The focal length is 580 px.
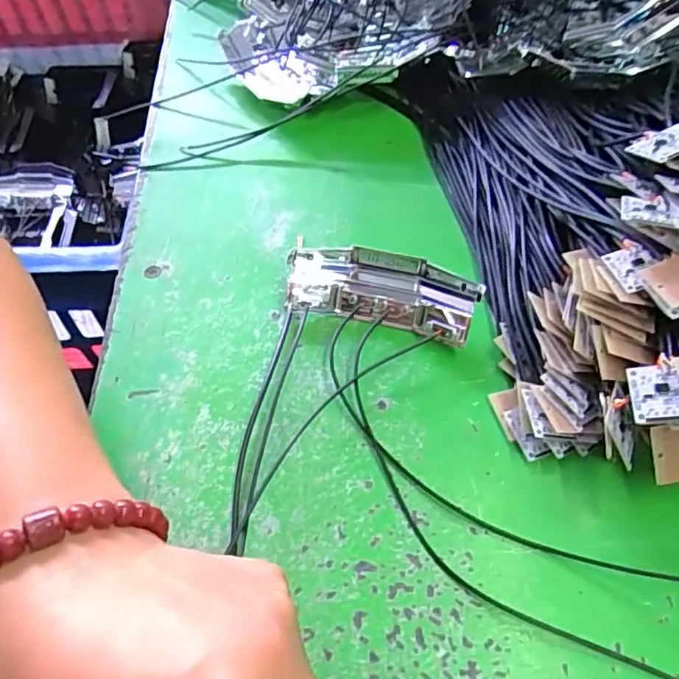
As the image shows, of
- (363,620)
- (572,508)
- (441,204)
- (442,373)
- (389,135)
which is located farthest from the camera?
(389,135)

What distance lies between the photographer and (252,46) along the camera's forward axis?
0.424m

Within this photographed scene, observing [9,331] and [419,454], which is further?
[419,454]

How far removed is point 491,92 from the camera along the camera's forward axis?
390 millimetres

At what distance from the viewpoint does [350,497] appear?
0.256m

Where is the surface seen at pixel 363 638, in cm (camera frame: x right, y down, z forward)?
(0.9, 11.6, 22.5)

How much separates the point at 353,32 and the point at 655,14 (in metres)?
0.205

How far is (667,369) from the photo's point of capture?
24.1cm

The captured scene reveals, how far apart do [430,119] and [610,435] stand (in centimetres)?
26.3

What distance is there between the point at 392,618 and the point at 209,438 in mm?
113

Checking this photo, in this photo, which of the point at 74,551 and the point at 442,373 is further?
the point at 442,373

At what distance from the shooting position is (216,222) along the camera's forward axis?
1.163 feet

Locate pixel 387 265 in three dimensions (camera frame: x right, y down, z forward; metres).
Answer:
(0.026, -0.039, 0.309)

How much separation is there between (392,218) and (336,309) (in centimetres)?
8.6

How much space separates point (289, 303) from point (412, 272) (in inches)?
2.64

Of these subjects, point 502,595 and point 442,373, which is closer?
point 502,595

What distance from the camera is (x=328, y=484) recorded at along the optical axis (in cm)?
26.0

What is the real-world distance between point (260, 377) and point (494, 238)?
0.513ft

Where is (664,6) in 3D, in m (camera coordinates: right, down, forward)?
(0.200, -0.205, 0.357)

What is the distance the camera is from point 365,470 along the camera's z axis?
10.37 inches

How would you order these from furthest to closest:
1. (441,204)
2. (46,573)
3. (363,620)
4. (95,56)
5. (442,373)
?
1. (95,56)
2. (441,204)
3. (442,373)
4. (363,620)
5. (46,573)

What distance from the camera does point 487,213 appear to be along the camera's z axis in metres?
0.345

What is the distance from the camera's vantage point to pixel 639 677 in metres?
0.218
